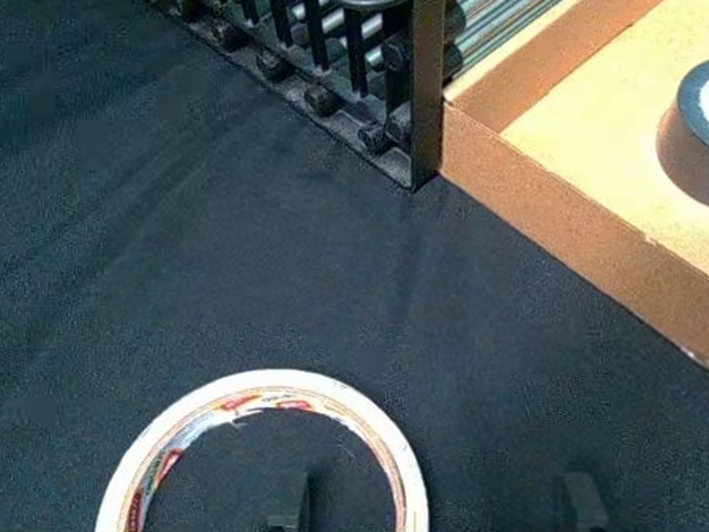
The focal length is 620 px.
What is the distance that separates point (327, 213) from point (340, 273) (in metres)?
0.03

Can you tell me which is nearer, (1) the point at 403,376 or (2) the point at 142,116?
(1) the point at 403,376

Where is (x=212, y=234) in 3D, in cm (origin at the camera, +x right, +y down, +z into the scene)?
(-5.3, -1.2, 24.3)

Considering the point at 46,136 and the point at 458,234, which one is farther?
the point at 46,136

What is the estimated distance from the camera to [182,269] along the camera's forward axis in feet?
0.77

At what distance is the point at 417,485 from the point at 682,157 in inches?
6.15

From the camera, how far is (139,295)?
0.23 m

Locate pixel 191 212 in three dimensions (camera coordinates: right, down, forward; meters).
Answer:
(-0.063, -0.021, 0.250)

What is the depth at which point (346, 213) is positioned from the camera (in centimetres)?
24.2

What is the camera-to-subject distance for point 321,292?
0.22 metres

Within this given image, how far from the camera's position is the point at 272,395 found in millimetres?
196

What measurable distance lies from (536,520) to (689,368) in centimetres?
7.2

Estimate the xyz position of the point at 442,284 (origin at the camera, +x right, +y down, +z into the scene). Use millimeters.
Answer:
(32, 7, 219)

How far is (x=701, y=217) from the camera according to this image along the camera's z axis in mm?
223

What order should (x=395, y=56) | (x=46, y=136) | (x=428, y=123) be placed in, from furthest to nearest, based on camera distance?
(x=46, y=136) → (x=428, y=123) → (x=395, y=56)

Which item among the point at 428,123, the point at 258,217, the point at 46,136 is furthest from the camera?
the point at 46,136

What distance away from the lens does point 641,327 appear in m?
0.20

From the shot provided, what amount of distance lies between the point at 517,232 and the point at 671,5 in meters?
0.16

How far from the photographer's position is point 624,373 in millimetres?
193

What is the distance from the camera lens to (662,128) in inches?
9.37

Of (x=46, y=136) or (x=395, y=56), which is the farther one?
(x=46, y=136)

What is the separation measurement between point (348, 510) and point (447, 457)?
0.03 metres

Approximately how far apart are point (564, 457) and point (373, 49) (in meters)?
0.18
